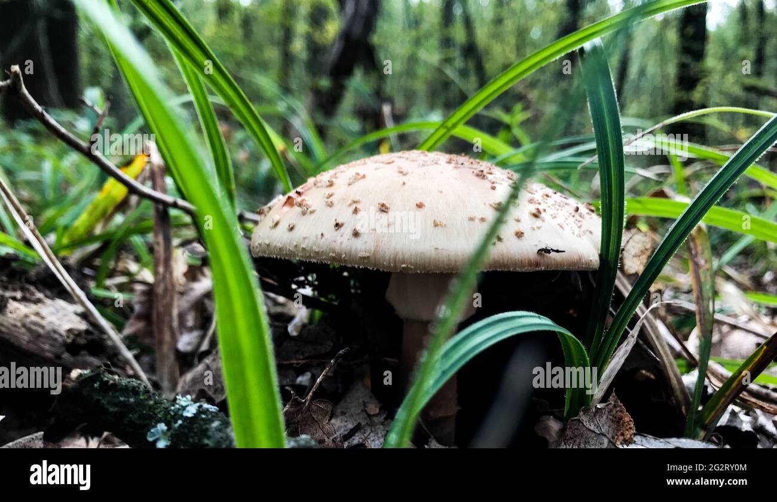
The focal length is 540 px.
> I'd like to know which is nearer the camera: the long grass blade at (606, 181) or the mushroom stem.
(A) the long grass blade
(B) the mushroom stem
A
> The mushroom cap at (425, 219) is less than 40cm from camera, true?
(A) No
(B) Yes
B
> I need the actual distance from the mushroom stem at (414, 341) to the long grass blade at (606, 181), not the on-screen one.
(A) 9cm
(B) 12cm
A
